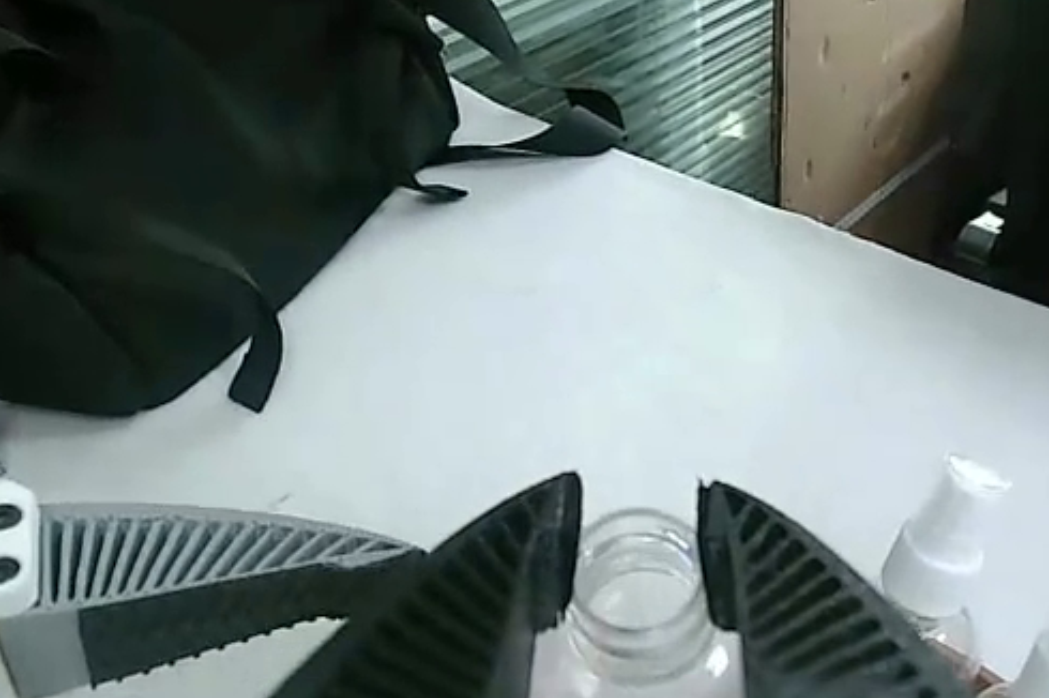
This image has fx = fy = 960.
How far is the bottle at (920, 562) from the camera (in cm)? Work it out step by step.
Actual size ≈ 2.5 cm
Edges: (886, 557), (979, 572)
Size in pixels = √((979 - 886)² + (572 - 557)²) = 94 px
Distance from the camera = focal length × actual size / size in pixels = 960 × 2.5 / 94 = 25.5 cm
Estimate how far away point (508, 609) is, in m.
0.109
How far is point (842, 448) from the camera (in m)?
0.467
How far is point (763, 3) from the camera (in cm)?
109.7
